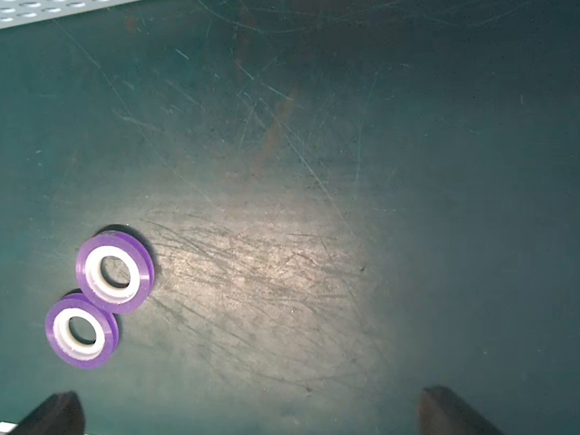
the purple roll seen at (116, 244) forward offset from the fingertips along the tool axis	14.3 cm
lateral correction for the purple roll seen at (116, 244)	Left
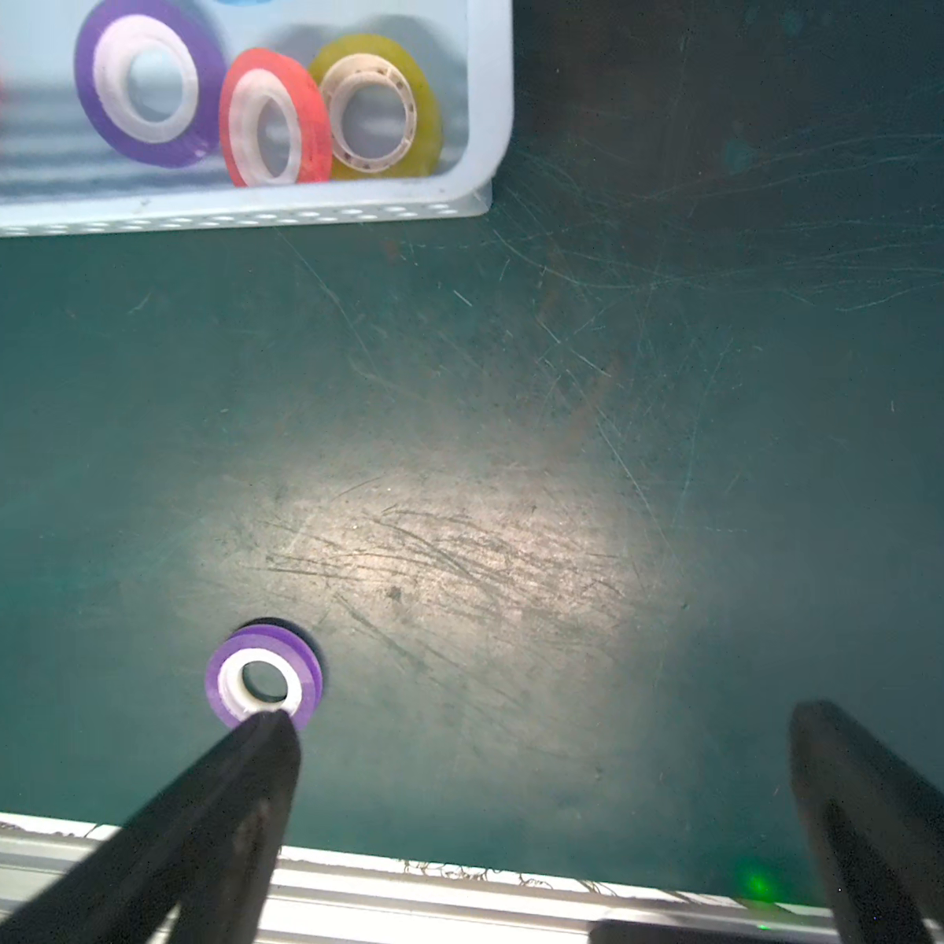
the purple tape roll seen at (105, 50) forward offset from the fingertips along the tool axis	18.1 cm
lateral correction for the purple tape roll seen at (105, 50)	Left
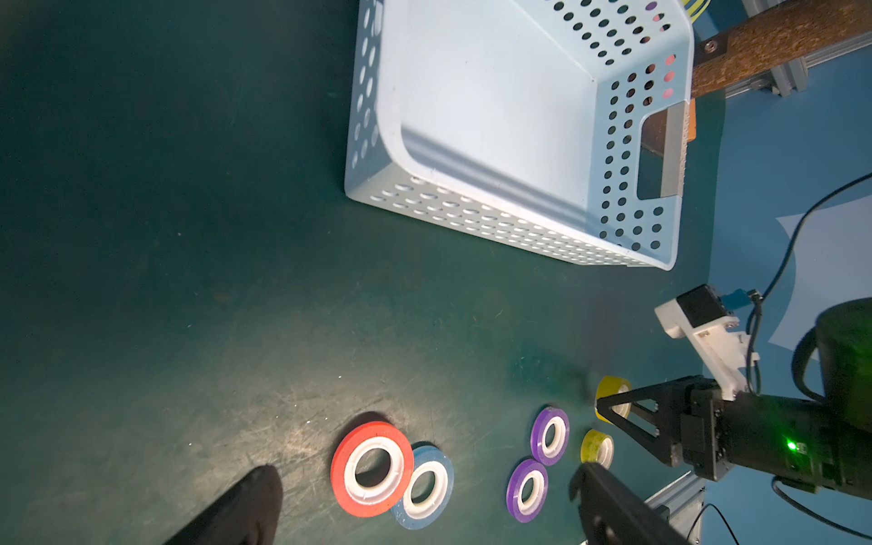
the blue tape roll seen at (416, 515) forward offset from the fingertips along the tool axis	6.7 cm
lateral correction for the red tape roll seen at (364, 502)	Left
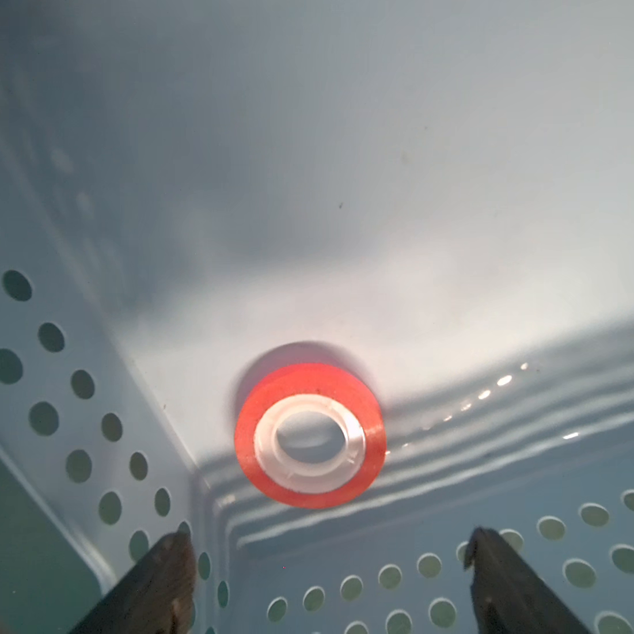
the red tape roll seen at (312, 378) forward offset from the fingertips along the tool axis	4.5 cm
